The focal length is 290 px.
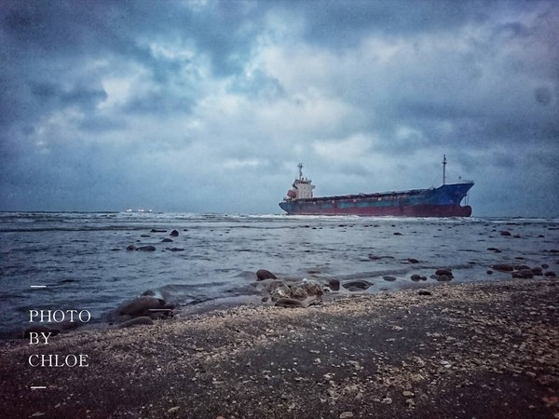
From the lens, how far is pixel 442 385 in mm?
2496

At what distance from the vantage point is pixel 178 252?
12031 millimetres

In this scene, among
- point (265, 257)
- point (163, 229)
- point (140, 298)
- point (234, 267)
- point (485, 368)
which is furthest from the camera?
point (163, 229)

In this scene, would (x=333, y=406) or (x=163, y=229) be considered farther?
(x=163, y=229)

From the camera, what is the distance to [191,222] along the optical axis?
41.8 meters

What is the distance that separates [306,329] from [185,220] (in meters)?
47.0

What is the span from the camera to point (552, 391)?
2.37m

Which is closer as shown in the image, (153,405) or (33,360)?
(153,405)

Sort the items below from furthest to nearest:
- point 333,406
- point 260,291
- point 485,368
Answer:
1. point 260,291
2. point 485,368
3. point 333,406

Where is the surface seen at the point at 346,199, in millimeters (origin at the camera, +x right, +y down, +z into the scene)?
(14386, -2113, 62281)

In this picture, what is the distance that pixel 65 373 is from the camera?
2740mm

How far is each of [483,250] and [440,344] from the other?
42.0ft

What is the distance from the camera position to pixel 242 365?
9.49 feet

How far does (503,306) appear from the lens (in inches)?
190

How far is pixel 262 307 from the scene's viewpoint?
5.03 metres

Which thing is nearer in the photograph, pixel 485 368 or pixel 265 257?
pixel 485 368

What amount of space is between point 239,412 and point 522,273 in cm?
907

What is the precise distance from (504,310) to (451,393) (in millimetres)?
3110

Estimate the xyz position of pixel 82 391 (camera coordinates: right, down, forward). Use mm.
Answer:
(-1661, 1536, 2432)

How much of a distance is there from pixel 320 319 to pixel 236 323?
4.08 feet

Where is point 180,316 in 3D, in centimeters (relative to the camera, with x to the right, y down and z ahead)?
(-165, 177, 478)

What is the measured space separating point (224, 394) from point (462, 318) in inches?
144

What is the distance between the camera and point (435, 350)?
126 inches
